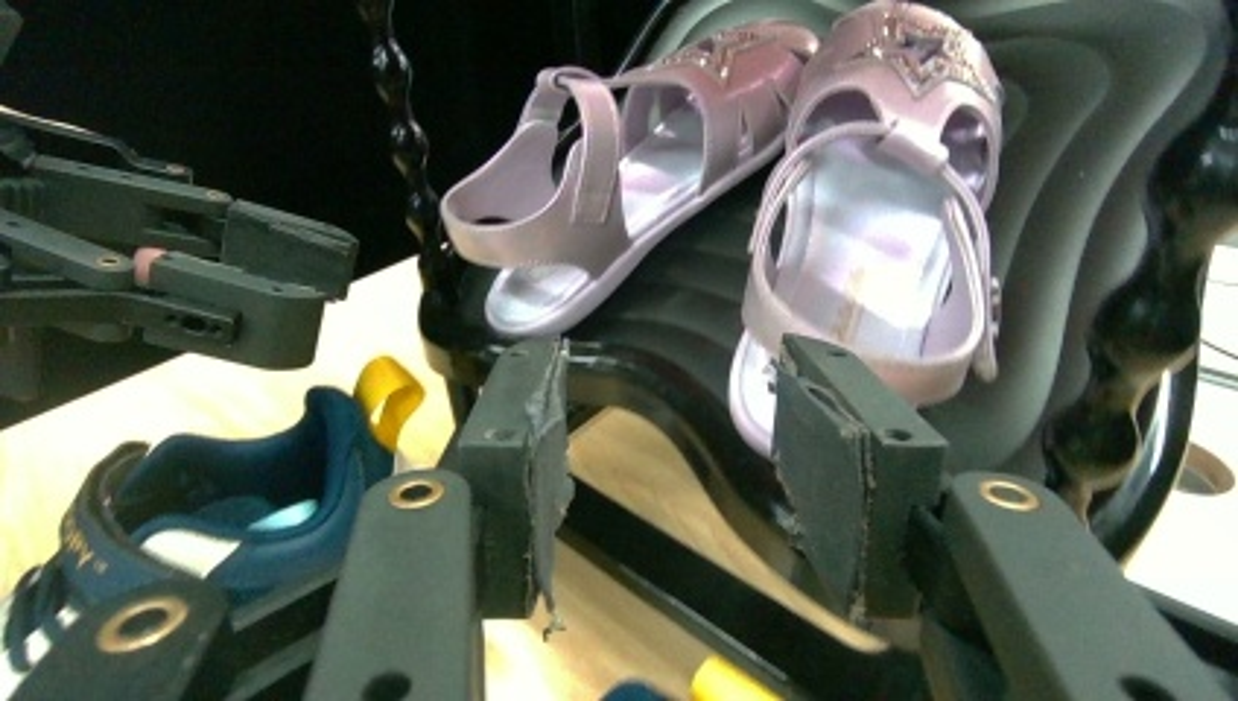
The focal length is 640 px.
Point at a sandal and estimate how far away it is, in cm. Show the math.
Pixel: (564, 229)
Edge pixels: (561, 72), (686, 219)
Apparent size = √((686 - 561)² + (219 - 72)²) = 193 px
True size ≈ 7.2 cm
Depth = focal length × true size / apparent size = 640 × 7.2 / 193 = 23.9 cm
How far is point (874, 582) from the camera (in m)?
0.076
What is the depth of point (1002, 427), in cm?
18.0
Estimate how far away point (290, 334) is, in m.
0.171
